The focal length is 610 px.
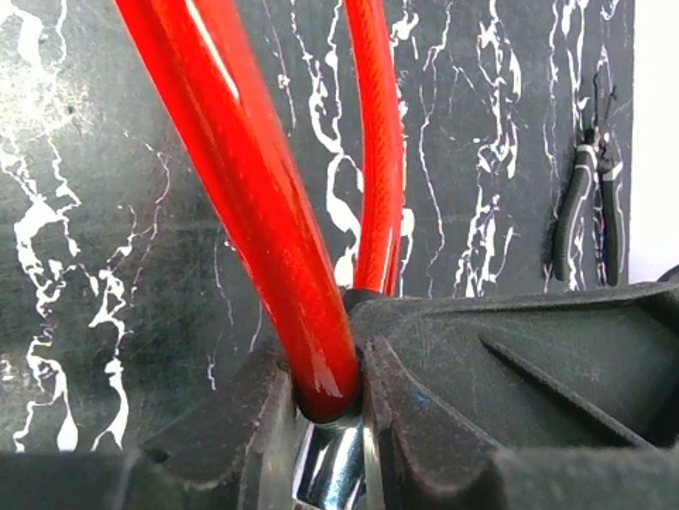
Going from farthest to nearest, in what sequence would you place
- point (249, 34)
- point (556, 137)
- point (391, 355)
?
point (556, 137) > point (249, 34) > point (391, 355)

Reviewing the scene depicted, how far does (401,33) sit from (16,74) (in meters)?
0.191

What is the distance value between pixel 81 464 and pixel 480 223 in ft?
1.175

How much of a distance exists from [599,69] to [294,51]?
33.0 cm

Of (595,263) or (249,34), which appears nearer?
(249,34)

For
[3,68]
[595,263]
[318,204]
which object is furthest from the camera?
[595,263]

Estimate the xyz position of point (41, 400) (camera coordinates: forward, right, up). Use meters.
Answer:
(0.192, -0.095, -0.046)

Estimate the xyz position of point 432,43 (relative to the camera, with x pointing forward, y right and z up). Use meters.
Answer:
(0.332, 0.050, 0.114)

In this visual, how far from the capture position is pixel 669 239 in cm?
56.1

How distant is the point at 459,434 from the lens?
8.5 cm

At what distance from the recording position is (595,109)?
488 mm

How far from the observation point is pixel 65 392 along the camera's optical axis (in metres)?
0.198

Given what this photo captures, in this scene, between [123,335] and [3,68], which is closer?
[3,68]

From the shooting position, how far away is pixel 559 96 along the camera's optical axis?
17.50 inches

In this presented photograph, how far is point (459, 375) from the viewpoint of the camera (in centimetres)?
15.3

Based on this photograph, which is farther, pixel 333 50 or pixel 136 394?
pixel 333 50

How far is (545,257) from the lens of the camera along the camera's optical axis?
17.32 inches

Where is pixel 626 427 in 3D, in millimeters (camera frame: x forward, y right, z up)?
(147, 70, -42)

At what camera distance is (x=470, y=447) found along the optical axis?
0.079 metres

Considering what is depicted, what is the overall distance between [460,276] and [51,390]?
0.779ft

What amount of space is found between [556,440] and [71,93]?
0.576 ft

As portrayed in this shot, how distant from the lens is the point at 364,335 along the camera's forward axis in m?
0.155

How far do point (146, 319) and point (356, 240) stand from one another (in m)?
0.113
